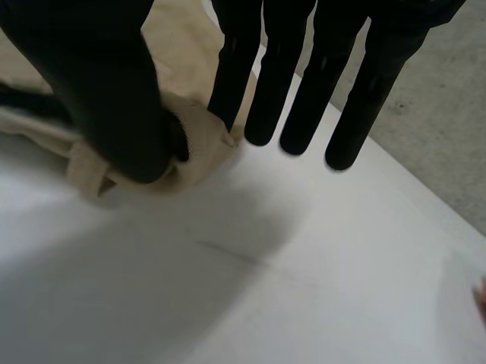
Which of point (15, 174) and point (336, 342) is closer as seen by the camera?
point (15, 174)

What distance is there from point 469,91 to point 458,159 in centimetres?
11.4

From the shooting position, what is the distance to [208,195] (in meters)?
0.18

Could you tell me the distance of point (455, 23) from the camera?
47.7 centimetres

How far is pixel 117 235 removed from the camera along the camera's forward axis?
13.1 centimetres

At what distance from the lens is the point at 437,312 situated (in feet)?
0.76

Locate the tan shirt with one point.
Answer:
(198, 145)

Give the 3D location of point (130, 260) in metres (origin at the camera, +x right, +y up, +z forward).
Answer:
(-0.047, -0.034, 0.126)

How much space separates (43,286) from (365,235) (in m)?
0.24

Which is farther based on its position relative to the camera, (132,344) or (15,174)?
(15,174)

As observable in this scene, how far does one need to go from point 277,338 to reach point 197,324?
0.133 feet

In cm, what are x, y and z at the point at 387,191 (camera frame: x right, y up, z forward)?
(18.9, -1.5, 38.2)

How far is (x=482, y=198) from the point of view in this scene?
509 millimetres

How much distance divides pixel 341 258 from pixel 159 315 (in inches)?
5.55

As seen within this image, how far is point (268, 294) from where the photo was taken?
15.3 centimetres

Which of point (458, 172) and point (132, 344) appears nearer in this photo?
point (132, 344)

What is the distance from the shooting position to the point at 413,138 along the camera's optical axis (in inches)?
21.47

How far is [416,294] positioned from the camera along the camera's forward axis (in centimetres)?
23.3
